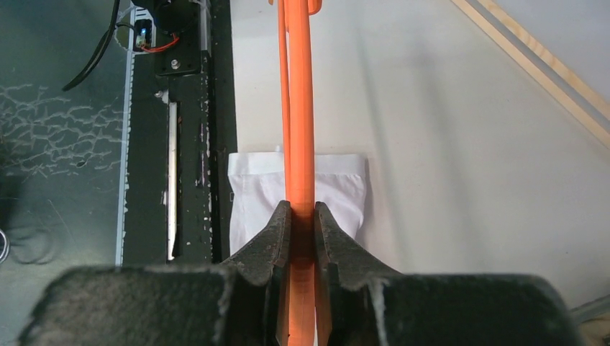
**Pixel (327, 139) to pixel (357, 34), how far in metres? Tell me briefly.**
I'd say 0.189 meters.

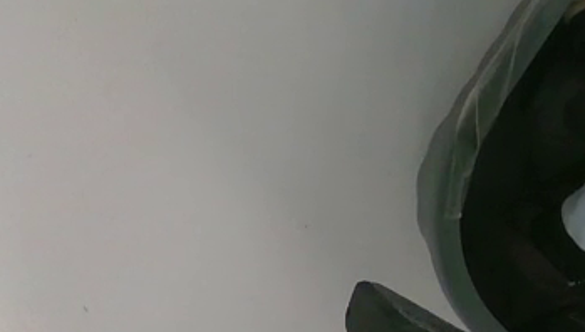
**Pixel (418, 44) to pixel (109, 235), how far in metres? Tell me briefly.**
I'd say 0.144 meters.

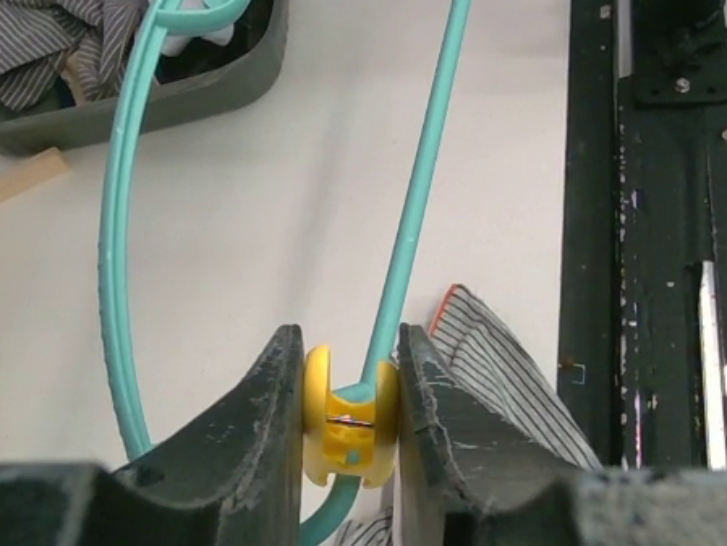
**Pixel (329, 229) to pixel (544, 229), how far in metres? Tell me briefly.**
I'd say 0.167 meters.

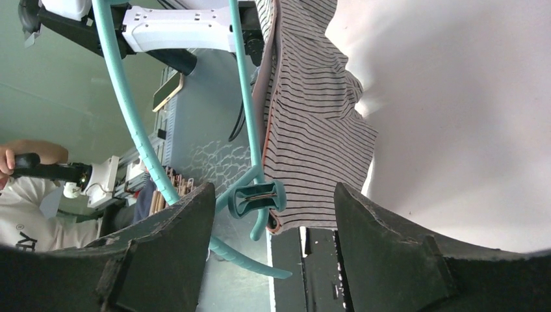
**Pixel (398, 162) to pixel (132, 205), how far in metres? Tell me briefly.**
I'd say 0.833 meters.

